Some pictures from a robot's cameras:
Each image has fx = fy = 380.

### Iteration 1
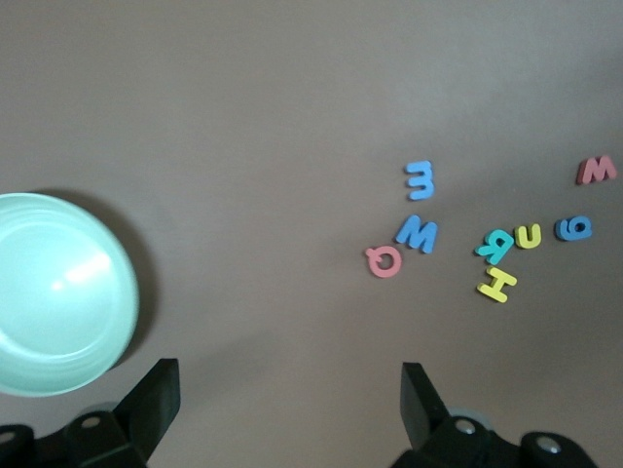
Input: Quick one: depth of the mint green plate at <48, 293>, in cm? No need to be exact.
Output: I'd say 38 cm.
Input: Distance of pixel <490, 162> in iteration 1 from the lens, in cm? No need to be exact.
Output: Close to 38 cm.
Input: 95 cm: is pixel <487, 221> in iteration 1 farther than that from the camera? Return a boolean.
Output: false

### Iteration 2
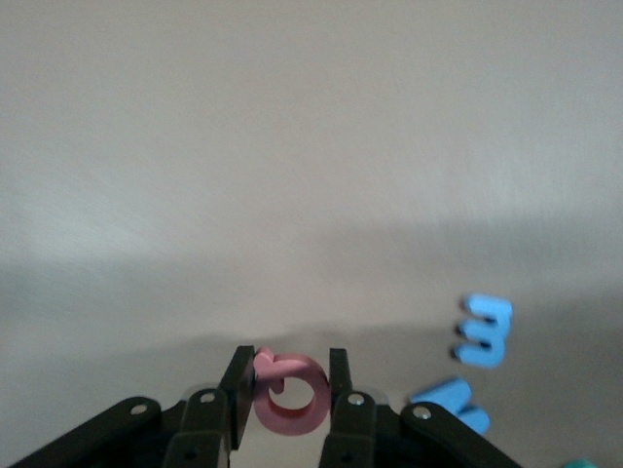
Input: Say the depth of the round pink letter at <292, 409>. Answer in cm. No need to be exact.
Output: 16 cm.
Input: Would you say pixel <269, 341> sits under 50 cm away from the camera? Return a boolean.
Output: true

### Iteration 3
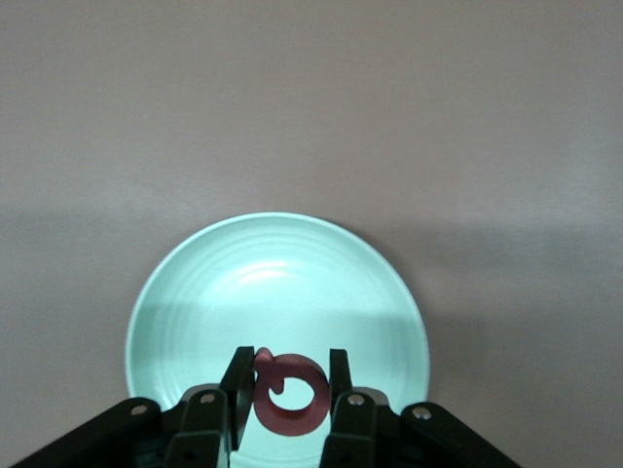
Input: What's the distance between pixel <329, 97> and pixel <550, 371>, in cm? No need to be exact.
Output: approx 25 cm
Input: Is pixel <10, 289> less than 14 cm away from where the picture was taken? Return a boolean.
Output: false

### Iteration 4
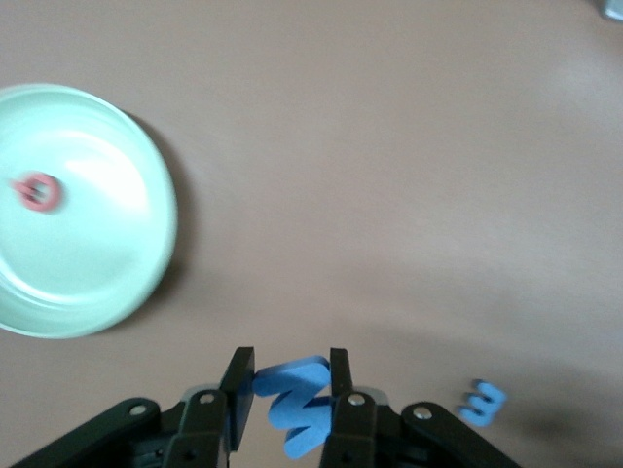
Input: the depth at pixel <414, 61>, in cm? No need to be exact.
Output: Maybe 32 cm.
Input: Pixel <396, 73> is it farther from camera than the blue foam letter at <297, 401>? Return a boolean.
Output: true
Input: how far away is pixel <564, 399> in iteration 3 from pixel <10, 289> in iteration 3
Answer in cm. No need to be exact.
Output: roughly 41 cm

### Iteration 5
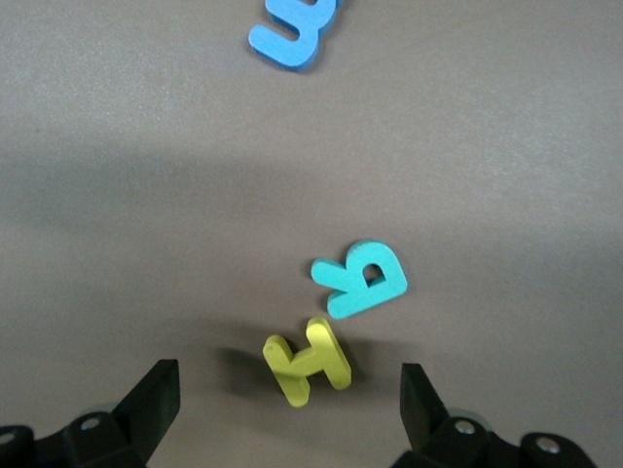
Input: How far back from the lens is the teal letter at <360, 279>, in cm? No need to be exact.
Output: 15 cm.
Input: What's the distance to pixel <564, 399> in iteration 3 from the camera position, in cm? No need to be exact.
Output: 26 cm, roughly.
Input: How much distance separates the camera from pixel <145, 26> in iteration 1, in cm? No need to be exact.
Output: I'd say 36 cm.

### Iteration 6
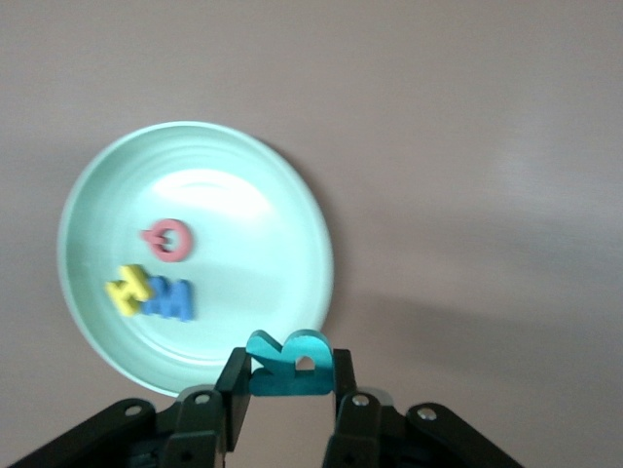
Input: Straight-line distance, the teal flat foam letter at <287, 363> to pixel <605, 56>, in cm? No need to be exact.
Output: The distance is about 28 cm.
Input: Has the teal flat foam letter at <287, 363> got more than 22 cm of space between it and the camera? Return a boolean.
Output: false
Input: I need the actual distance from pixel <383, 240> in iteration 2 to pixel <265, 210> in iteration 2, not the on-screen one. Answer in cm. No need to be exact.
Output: Somewhere around 7 cm.
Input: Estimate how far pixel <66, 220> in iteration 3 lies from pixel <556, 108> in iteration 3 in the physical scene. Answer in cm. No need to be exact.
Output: Somewhere around 36 cm.
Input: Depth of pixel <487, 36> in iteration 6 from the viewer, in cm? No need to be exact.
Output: Approximately 25 cm.
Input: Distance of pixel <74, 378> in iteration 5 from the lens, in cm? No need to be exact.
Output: Pixel <74, 378> in iteration 5 sits about 17 cm away.
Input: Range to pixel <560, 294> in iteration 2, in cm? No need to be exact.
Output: It's 21 cm away.
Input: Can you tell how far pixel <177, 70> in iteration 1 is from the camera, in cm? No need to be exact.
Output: Close to 36 cm.
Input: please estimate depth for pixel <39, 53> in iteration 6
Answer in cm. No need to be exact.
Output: I'd estimate 29 cm.
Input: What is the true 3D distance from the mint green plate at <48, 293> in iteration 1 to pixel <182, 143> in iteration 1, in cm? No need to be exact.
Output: I'd say 20 cm.
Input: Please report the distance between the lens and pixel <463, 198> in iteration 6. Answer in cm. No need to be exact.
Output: Roughly 26 cm.
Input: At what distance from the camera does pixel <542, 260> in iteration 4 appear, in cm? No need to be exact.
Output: Estimated at 33 cm.
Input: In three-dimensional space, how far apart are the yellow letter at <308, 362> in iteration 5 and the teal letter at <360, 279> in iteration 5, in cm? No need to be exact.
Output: Close to 4 cm.
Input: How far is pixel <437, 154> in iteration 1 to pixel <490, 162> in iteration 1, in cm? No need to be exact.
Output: Close to 6 cm.
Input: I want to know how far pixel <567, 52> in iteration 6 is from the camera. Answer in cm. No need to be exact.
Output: Roughly 25 cm from the viewpoint.
